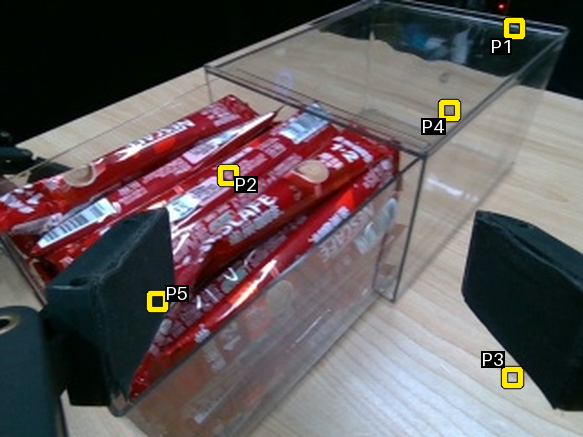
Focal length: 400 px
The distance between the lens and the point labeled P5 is 87 mm.
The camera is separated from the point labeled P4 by 350 mm.
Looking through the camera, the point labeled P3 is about 208 mm away.
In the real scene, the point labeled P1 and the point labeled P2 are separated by 246 mm, point to point.
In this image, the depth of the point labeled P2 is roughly 168 mm.
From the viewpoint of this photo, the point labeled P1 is 281 mm away.
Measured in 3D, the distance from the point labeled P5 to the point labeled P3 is 201 mm.
